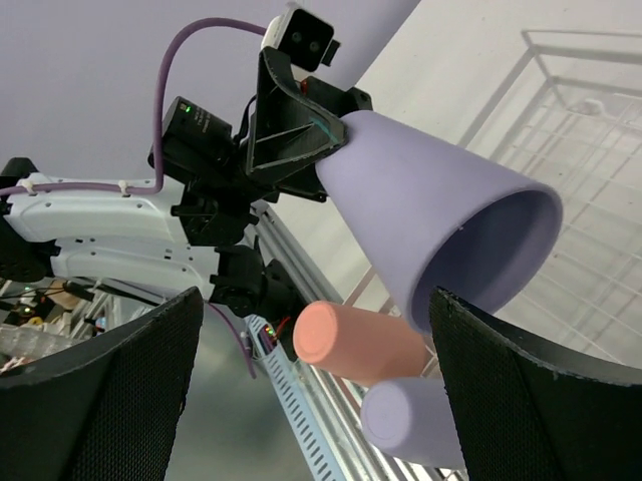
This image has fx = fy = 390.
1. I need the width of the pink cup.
6.8 cm.
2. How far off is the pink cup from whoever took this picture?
37.3 cm.
